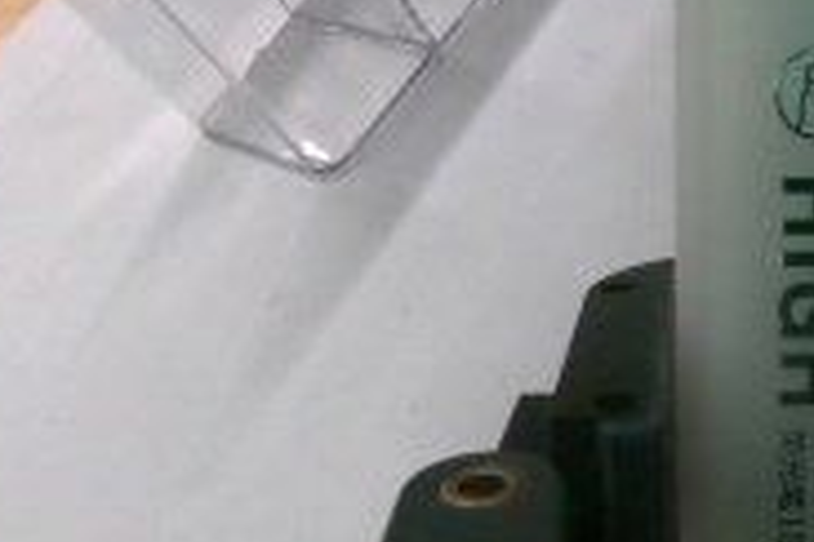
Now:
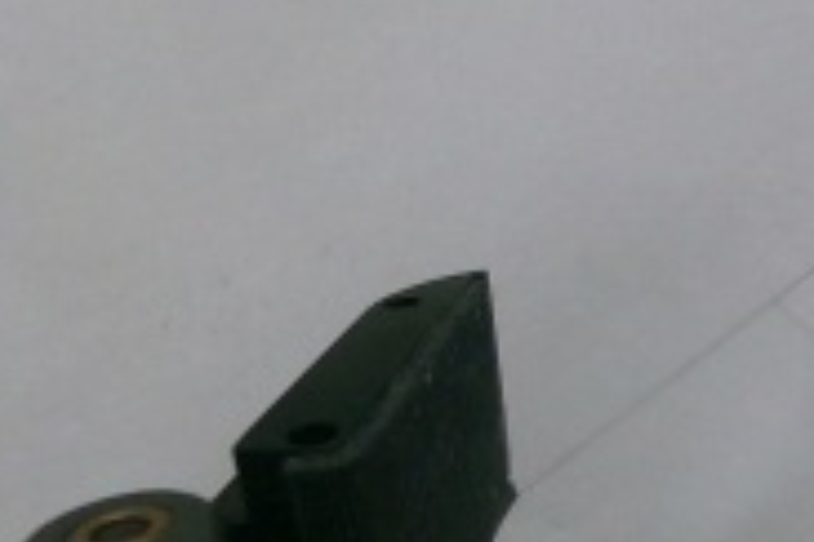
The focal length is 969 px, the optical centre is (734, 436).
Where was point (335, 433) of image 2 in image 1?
on the gripper
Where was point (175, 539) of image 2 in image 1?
on the gripper
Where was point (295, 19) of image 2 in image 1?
out of view
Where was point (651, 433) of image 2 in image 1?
out of view
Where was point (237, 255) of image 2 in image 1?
out of view
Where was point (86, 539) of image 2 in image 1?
on the gripper
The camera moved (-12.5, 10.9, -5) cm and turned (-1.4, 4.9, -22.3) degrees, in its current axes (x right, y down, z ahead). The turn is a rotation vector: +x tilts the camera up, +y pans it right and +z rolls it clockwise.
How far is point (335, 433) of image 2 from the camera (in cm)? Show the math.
Same point in image 1: it moves with the camera, so can't triangulate
Depth ≈ 7.9 cm
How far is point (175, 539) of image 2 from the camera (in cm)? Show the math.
Same point in image 1: it moves with the camera, so can't triangulate
Depth ≈ 7.4 cm
